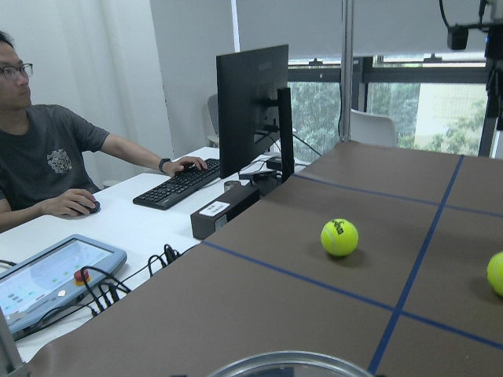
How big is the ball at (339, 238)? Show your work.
Physical size ≈ 6.9 cm
Endpoints: (339, 218), (339, 256)
Apparent size = 256 - 218 = 38 px
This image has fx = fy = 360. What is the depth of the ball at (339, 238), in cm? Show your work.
Distance from the camera = focal length · physical size / apparent size = 360 · 6.9 / 38 = 65.4 cm
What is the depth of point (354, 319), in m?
0.542
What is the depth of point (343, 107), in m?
1.288
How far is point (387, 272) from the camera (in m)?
0.637
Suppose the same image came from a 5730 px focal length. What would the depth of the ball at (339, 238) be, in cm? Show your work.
Distance from the camera = focal length · physical size / apparent size = 5730 · 6.9 / 38 = 1040.4 cm
